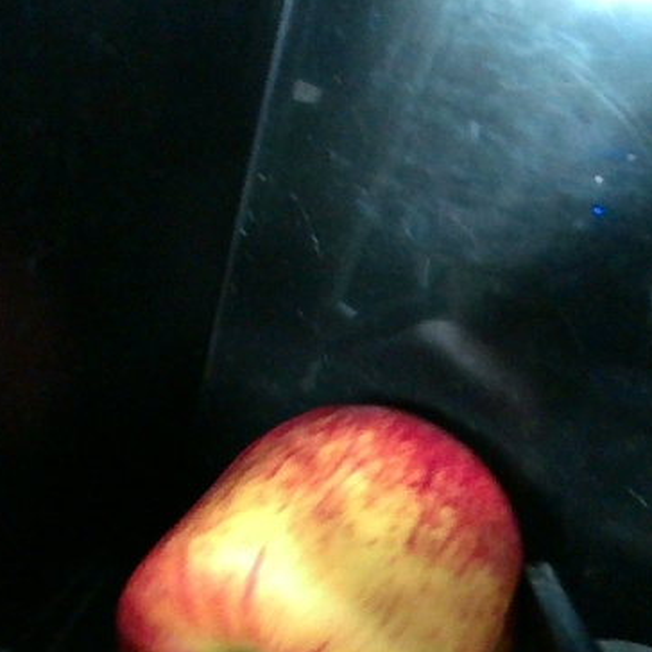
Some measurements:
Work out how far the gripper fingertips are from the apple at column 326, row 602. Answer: 0.057 metres.
